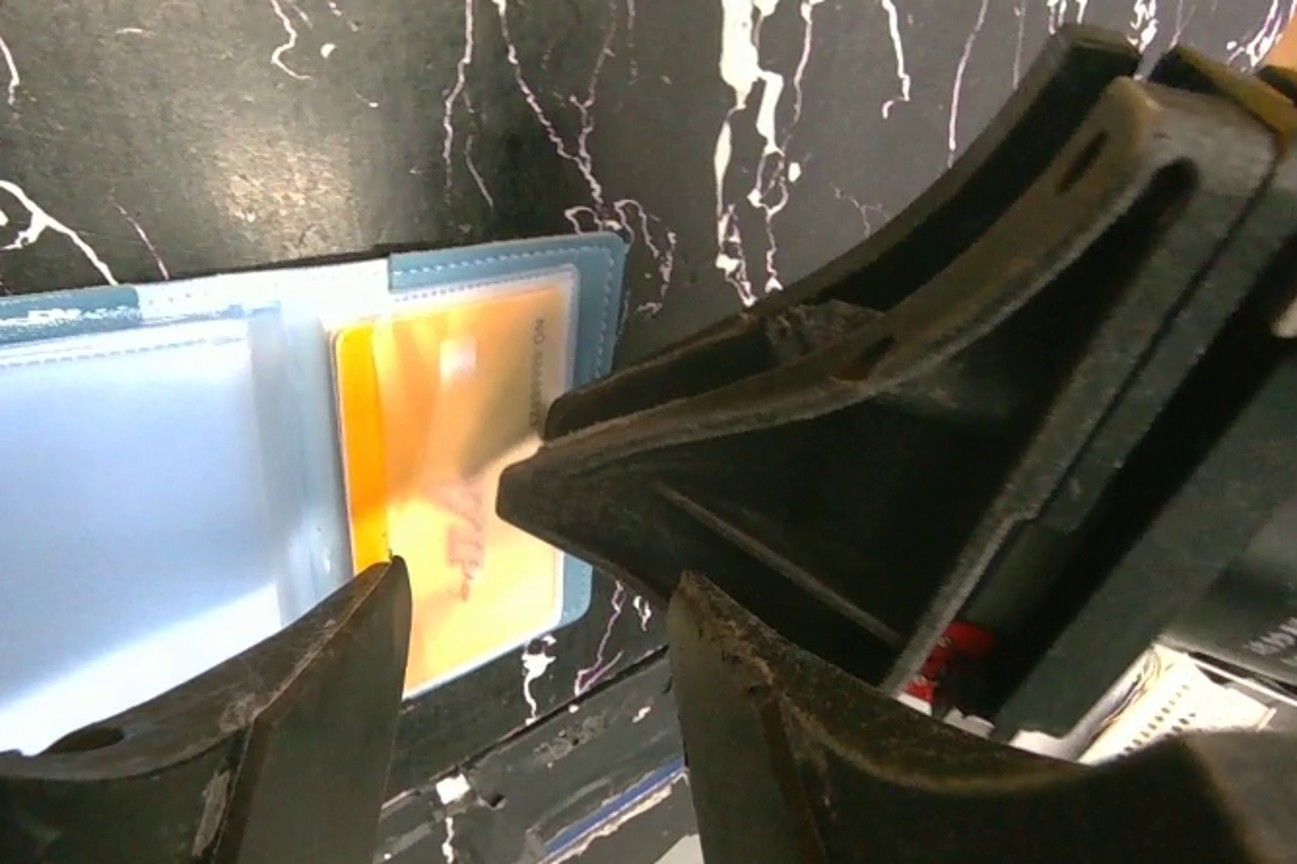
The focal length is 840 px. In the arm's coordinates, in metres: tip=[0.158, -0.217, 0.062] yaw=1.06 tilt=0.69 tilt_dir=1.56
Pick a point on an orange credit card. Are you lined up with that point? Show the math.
Orange credit card: pixel (455, 367)
Spot straight below the gripper: (413, 465)
Error right in the image: about 0.012 m
Error up in the image: about 0.019 m
Image right, in the arm's axes = (cos(yaw), sin(yaw)) = (cos(1.06), sin(1.06)) = (0.489, 0.872)
Image up, in the arm's axes = (-sin(yaw), cos(yaw)) = (-0.872, 0.489)
Move = error right * image right + error up * image up = 0.012 * (0.489, 0.872) + 0.019 * (-0.872, 0.489) = (-0.011, 0.020) m
New position = tip + move = (0.158, -0.217) + (-0.011, 0.020) = (0.147, -0.197) m
Length of the move = sqrt((-0.011)^2 + 0.020^2) = 0.023 m
Lined up (within 0.02 m)? 0.023 >= 0.02, so no
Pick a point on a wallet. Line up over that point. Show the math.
Wallet: pixel (72, 480)
Spot straight below the gripper: (413, 465)
Error right in the image: about -0.062 m
Error up in the image: about 0.018 m
Image right, in the arm's axes = (cos(yaw), sin(yaw)) = (cos(1.06), sin(1.06)) = (0.489, 0.872)
Image up, in the arm's axes = (-sin(yaw), cos(yaw)) = (-0.872, 0.489)
Move = error right * image right + error up * image up = -0.062 * (0.489, 0.872) + 0.018 * (-0.872, 0.489) = (-0.046, -0.045) m
New position = tip + move = (0.158, -0.217) + (-0.046, -0.045) = (0.112, -0.262) m
Length of the move = sqrt((-0.046)^2 + (-0.045)^2) = 0.064 m
Lined up before moving (within 0.02 m)? 0.064 >= 0.02, so no
